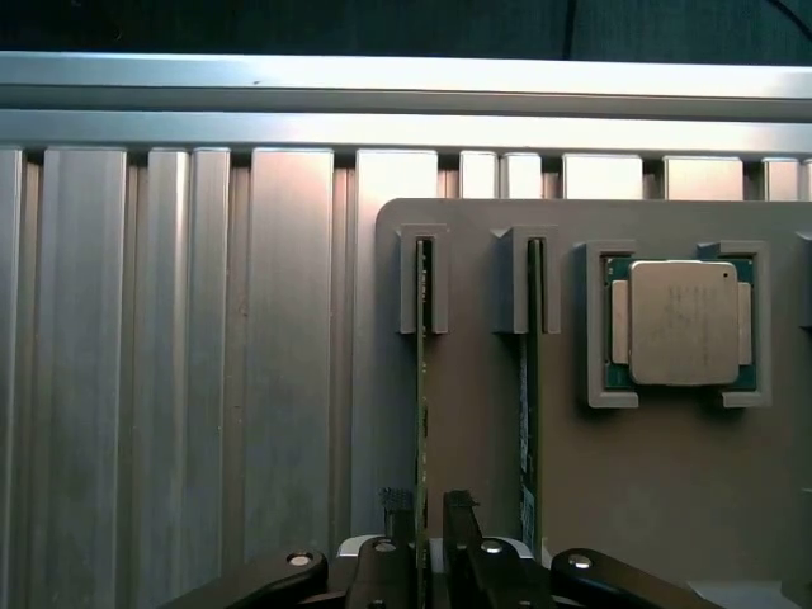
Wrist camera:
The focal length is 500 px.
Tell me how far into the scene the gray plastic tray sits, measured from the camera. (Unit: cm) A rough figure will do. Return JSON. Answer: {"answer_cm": 18}
